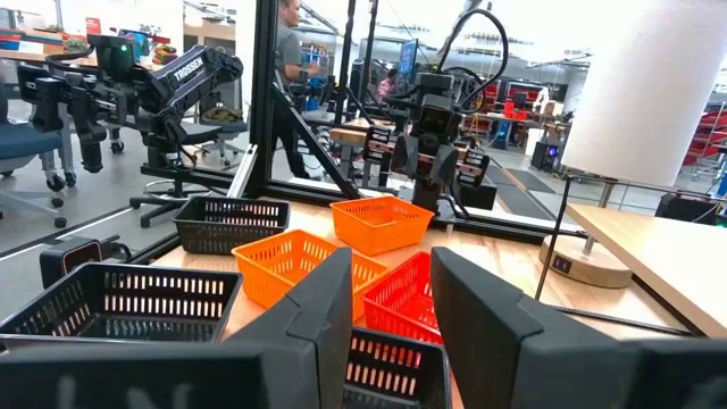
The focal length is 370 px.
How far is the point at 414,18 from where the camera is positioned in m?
3.224

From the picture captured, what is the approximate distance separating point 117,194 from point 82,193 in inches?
7.82

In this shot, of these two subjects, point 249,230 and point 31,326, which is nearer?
point 31,326

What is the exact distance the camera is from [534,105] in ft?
13.023

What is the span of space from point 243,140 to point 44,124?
322 mm

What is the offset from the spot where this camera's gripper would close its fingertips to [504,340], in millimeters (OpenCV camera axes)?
(15, 6, -43)

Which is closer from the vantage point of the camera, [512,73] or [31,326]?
[31,326]

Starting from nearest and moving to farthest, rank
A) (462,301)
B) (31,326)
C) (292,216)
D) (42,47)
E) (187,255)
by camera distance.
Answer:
(462,301)
(31,326)
(187,255)
(292,216)
(42,47)

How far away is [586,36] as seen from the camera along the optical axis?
364.2 cm

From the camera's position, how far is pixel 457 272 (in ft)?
0.292

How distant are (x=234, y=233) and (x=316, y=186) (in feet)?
0.940

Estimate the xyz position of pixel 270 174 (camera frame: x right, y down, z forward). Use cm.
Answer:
(-18.6, -6.5, 76.9)

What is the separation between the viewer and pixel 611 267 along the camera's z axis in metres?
0.583

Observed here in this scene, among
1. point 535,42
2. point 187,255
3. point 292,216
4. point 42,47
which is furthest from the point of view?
point 535,42

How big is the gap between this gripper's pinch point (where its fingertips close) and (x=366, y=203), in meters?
0.549

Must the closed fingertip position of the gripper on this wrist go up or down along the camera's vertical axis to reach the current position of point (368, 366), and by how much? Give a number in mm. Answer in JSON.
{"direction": "down", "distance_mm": 119}

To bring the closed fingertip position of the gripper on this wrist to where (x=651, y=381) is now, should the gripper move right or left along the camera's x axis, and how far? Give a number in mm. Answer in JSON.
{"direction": "right", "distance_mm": 19}

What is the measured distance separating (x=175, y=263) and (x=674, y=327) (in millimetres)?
677

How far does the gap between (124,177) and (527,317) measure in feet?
10.478

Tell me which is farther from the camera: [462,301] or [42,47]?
[42,47]

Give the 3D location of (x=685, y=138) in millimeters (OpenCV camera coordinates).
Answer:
(488, -101, 547)

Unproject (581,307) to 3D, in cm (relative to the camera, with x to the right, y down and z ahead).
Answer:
(31.0, 14.3, 51.3)

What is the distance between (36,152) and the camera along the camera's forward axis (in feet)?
6.295

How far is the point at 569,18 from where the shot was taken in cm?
363.1

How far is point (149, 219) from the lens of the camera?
206.6cm

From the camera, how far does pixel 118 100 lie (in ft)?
1.991

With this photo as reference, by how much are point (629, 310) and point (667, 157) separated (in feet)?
0.788
